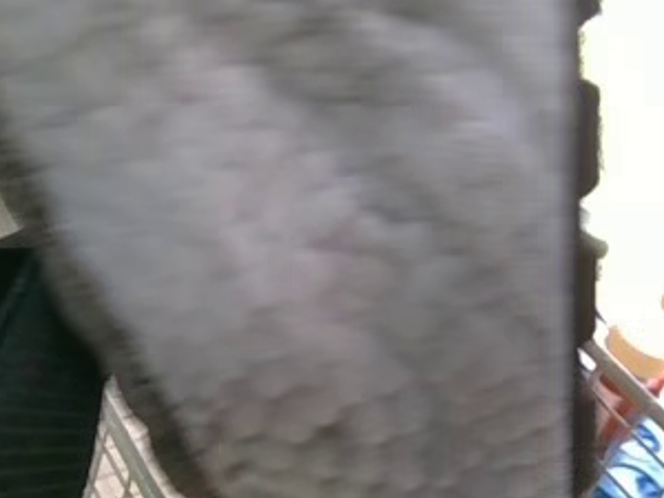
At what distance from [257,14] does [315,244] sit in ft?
0.07

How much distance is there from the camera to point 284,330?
0.08 m

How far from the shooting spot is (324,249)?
0.07 metres

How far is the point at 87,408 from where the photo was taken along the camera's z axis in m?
0.08

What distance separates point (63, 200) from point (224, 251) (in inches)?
0.54

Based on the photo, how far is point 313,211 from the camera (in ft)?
0.24

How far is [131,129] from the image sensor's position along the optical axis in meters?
0.07

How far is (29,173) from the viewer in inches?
2.77

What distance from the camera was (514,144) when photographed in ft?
0.24

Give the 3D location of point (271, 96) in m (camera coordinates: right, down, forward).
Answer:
(-0.005, -0.012, 0.069)

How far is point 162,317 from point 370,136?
2.3cm

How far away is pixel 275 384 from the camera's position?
0.08 meters

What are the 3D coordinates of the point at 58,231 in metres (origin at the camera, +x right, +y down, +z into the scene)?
(-0.022, -0.002, 0.071)

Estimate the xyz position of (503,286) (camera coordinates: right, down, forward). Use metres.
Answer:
(0.016, 0.003, 0.080)

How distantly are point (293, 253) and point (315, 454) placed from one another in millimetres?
19

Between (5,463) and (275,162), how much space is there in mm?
32

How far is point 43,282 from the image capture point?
0.07 m
